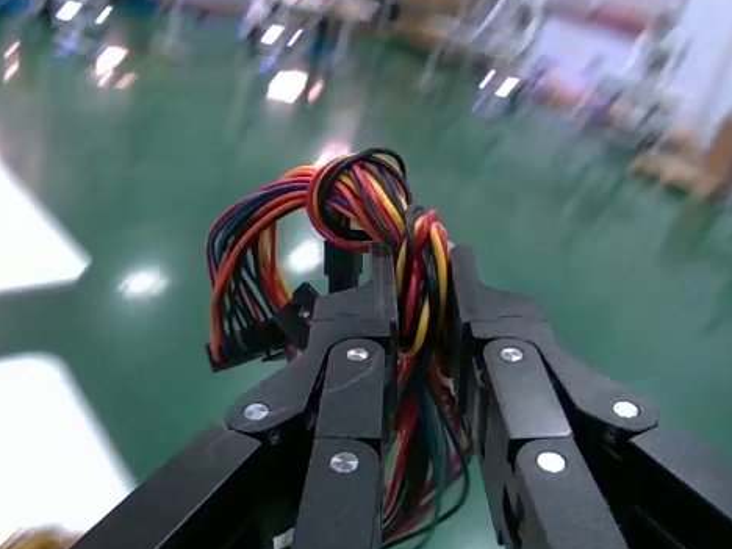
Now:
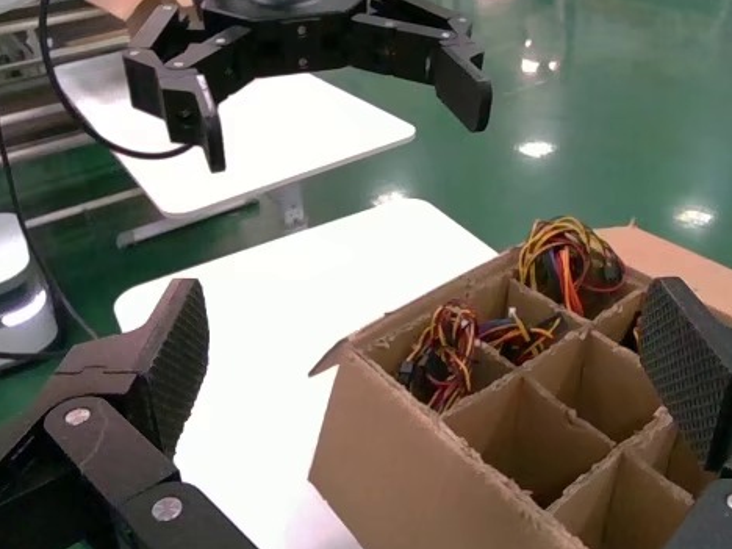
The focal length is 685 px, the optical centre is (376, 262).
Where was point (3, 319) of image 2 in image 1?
out of view
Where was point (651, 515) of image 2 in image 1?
out of view
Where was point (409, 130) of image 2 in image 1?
[75, 267]
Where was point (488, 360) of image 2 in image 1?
out of view
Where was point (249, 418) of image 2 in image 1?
out of view
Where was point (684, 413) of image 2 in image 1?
on the gripper
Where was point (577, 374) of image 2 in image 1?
out of view
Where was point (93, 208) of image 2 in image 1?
out of view
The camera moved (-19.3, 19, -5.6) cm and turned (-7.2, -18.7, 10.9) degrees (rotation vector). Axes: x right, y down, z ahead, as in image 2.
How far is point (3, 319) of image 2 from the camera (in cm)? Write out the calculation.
Match in image 1: out of view, so can't triangulate
Estimated depth: about 176.9 cm
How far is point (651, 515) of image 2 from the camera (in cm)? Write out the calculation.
Match in image 1: out of view, so can't triangulate
Estimated depth: about 44.9 cm
